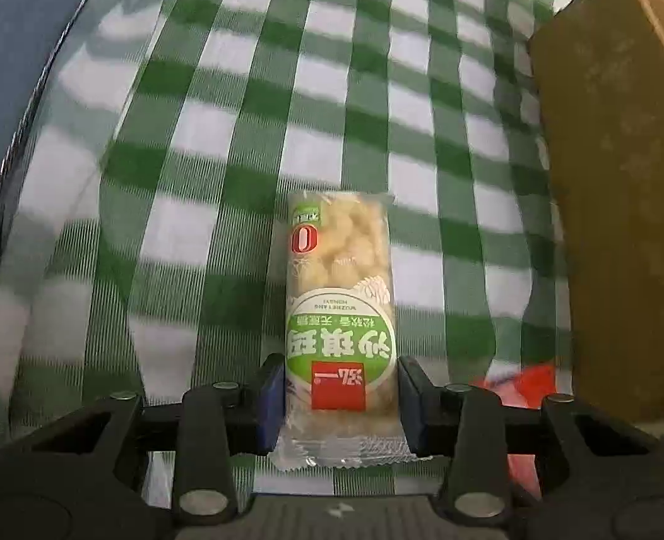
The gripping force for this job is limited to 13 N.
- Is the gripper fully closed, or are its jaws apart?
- The gripper is open, with its jaws apart on either side of the packaged snack.
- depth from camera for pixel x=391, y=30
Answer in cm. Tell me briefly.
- Depth: 30.7 cm.
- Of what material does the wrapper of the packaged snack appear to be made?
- Clear printed plastic film
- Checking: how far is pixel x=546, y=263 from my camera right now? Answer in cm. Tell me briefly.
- Close to 28.0 cm.
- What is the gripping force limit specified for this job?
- 13 N
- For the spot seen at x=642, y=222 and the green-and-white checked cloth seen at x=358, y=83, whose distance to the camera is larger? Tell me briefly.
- The green-and-white checked cloth lies farther out.
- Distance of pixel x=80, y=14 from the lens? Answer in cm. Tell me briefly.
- That's 17.1 cm.
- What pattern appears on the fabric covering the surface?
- The fabric bears a green and white checked pattern.
